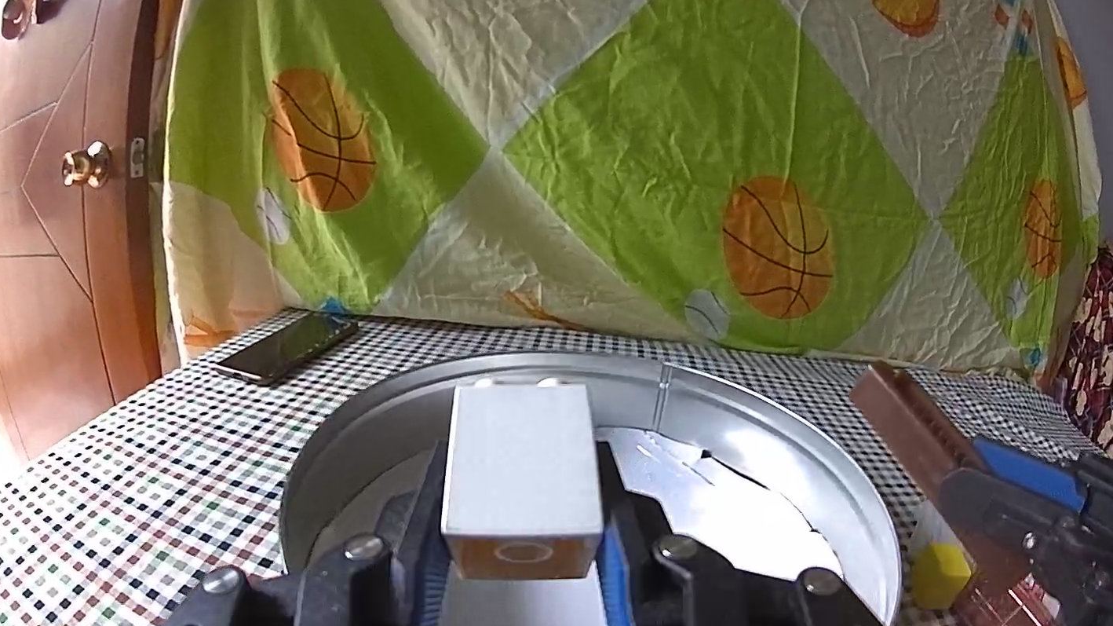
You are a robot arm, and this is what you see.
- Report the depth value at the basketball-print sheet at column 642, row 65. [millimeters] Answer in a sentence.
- The range from the camera to the basketball-print sheet at column 642, row 65 is 414 mm.
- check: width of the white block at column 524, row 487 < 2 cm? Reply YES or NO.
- NO
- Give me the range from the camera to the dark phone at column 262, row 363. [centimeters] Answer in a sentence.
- Measured from the camera, the dark phone at column 262, row 363 is 39.1 cm away.
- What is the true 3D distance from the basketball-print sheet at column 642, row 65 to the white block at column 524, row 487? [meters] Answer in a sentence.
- Going straight from the basketball-print sheet at column 642, row 65 to the white block at column 524, row 487 covers 0.455 m.
